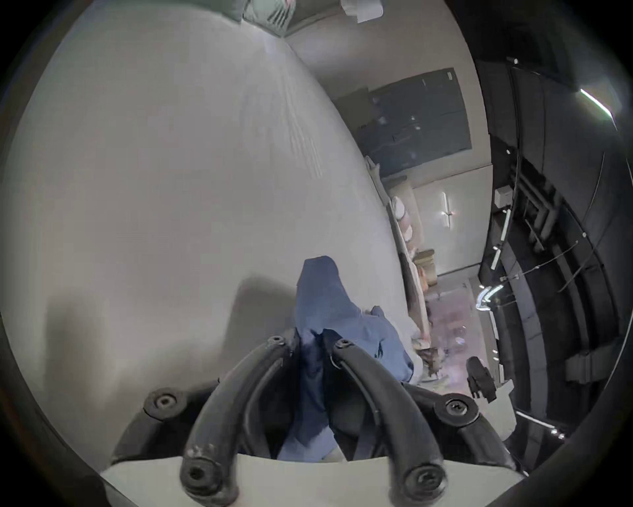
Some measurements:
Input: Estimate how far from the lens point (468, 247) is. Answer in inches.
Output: 159.5 in.
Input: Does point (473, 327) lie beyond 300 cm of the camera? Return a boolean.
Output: True
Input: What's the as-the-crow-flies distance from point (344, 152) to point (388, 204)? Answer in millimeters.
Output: Straight line: 2437 mm.
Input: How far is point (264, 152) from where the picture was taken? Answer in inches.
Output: 8.1 in from the camera.
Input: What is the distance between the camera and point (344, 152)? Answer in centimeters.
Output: Maybe 66.4 cm.
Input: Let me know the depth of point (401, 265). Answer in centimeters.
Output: 208.2 cm from the camera.
